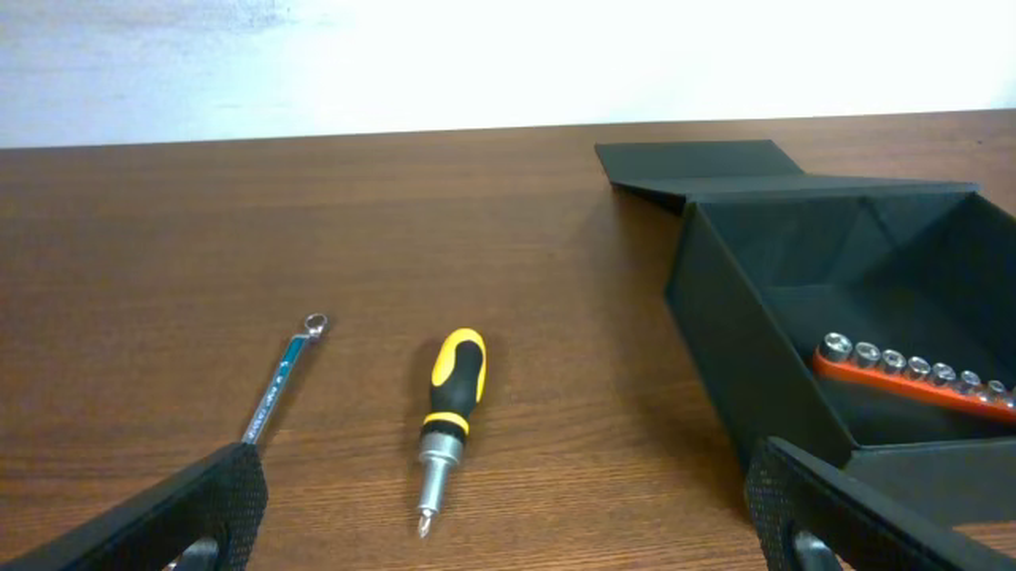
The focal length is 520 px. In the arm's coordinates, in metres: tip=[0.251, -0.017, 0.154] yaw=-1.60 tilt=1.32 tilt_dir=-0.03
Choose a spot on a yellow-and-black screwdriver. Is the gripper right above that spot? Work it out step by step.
Yellow-and-black screwdriver: pixel (461, 367)
Spot straight below the gripper: below the image
Error right in the image ≈ -0.024 m
Error up in the image ≈ 0.139 m
Image right, in the arm's axes = (cos(yaw), sin(yaw)) = (cos(-1.60), sin(-1.60)) = (-0.029, -1.000)
Image up, in the arm's axes = (-sin(yaw), cos(yaw)) = (1.000, -0.029)
Move = error right × image right + error up × image up = -0.024 × (-0.029, -1.000) + 0.139 × (1.000, -0.029) = (0.140, 0.020) m
Goal = tip + move = (0.251, -0.017) + (0.140, 0.020) = (0.391, 0.003) m
Distance to move = √(0.140² + 0.020²) = 0.141 m
Lined up (within 0.02 m)? 0.141 ≥ 0.02, so no
